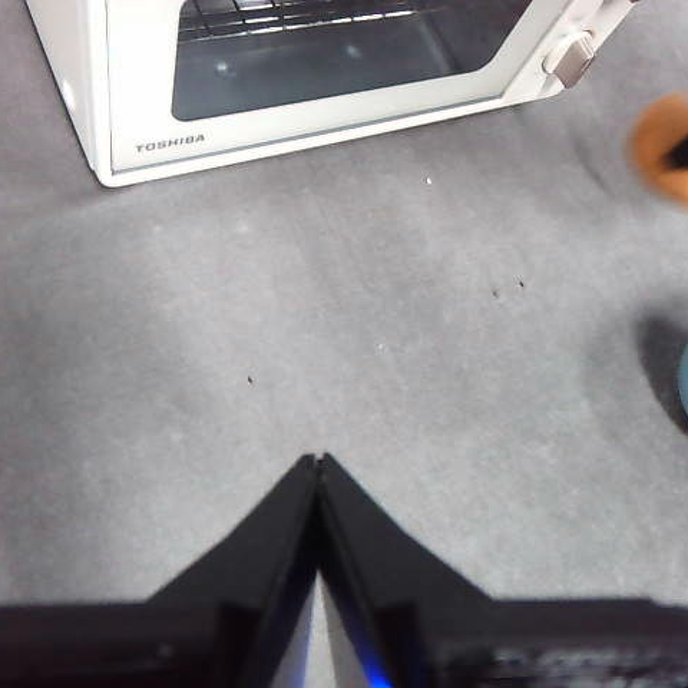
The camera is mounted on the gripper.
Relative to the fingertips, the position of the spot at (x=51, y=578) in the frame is lower.
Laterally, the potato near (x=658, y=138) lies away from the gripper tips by 0.225 m right.
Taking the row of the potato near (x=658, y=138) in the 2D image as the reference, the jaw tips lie below it.
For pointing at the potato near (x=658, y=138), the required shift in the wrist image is up.
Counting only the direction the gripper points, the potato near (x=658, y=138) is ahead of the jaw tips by 0.347 m.
